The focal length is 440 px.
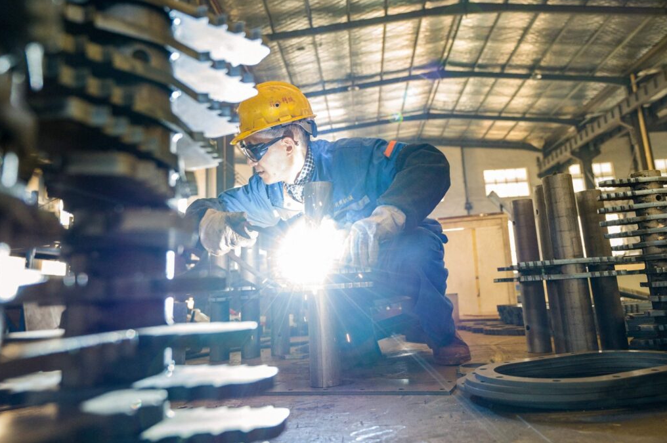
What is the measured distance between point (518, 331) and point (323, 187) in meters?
2.82

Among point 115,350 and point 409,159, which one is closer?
point 115,350

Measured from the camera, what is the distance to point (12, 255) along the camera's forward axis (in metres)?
2.04

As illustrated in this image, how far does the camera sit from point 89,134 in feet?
2.33

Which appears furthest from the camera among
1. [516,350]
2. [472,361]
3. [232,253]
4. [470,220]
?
[470,220]

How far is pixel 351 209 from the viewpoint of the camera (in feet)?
9.23

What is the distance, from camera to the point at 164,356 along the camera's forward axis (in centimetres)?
86

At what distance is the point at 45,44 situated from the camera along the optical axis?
0.61 meters

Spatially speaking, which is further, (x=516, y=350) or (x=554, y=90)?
(x=554, y=90)

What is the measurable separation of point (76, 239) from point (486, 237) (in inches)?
316

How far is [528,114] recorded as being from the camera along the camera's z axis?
13.4m

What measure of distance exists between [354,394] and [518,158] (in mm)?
16138

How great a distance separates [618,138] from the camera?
1442 cm

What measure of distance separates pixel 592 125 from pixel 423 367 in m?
12.4

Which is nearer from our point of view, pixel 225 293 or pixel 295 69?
pixel 225 293

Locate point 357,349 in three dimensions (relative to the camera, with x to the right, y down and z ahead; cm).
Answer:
(13, 71, 244)

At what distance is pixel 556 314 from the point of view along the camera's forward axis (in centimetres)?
253

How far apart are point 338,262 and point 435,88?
425 inches

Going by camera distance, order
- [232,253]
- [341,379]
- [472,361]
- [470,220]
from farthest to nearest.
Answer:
1. [470,220]
2. [232,253]
3. [472,361]
4. [341,379]

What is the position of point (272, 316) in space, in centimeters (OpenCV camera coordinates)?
(-48, 75, 344)

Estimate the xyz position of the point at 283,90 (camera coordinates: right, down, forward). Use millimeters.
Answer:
(-303, -790, 2653)

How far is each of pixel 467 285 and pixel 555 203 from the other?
5.39 metres

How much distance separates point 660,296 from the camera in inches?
88.4
